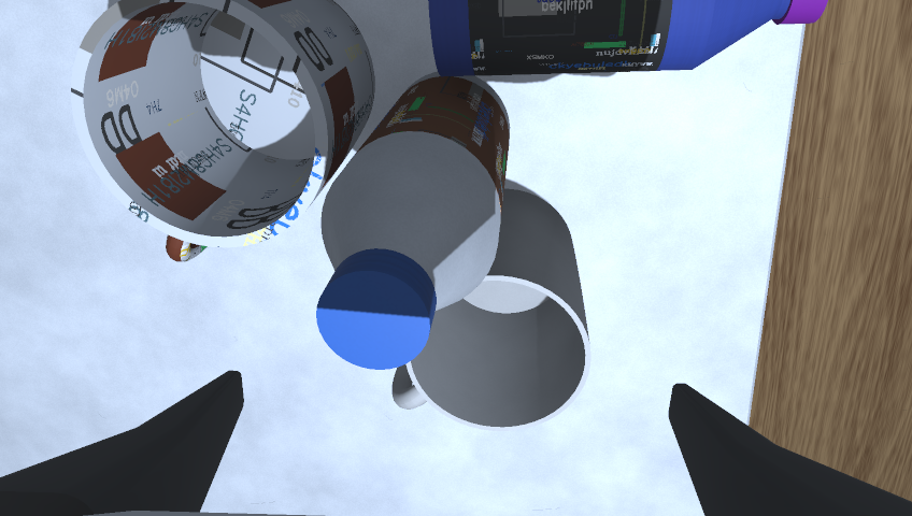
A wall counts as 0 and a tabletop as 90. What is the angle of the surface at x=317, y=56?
Roughly 0°.
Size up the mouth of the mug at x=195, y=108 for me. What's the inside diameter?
Roughly 8.9 cm.
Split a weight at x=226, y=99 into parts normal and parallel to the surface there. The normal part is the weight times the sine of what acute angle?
Roughly 90°.
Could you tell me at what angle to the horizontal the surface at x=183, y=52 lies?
Roughly 87°.
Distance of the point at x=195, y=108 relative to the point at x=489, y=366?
Roughly 19.3 cm.
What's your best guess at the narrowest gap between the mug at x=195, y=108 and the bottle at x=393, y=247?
Roughly 0.8 cm.
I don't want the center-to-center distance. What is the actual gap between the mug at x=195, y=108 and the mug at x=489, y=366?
Roughly 5.9 cm.
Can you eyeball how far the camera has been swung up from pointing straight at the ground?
Roughly 27°.
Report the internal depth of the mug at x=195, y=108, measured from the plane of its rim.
Roughly 9.3 cm.
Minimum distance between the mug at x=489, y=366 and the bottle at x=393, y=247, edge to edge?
Roughly 0.5 cm.
